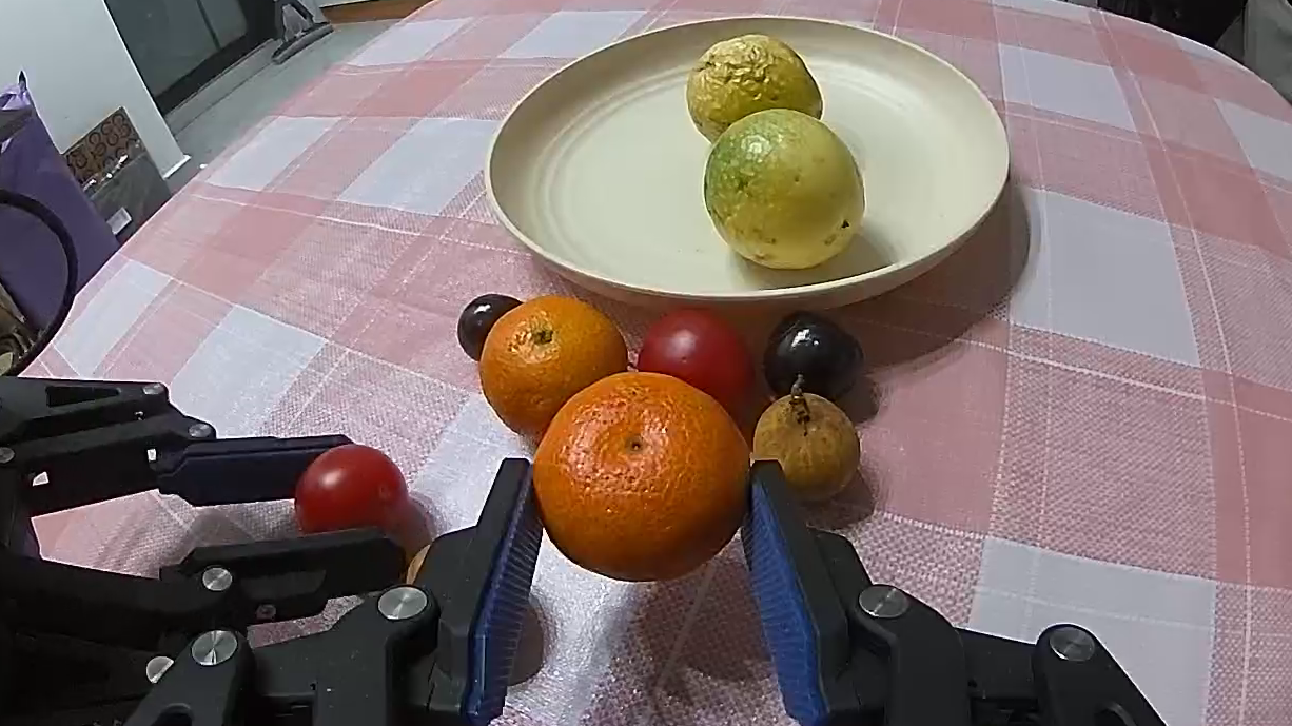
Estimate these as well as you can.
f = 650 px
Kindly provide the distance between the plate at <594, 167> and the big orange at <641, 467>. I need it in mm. roughly 184mm
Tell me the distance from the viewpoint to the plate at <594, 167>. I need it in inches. Approximately 10.2in.
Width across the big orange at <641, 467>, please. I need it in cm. Close to 3.5cm.
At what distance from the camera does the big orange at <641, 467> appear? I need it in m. Somewhere near 0.100m.
